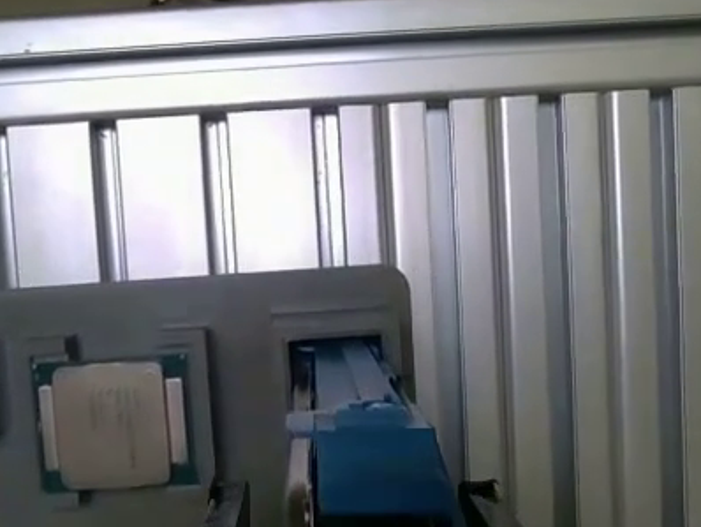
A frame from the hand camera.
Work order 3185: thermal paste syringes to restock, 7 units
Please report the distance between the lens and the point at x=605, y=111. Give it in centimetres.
About 25.5 centimetres from the camera.
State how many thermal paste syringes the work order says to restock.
The work order says to restock 7 units.
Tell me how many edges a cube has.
A cube has twelve edges.
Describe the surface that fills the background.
It is a shiny, silvery metal surface with long parallel grooves.
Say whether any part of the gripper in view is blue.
Yes, part of the gripper is blue.
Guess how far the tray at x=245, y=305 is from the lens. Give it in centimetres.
I'd estimate 23.7 centimetres.
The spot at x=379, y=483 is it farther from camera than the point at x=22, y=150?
no
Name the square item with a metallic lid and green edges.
A computer processor
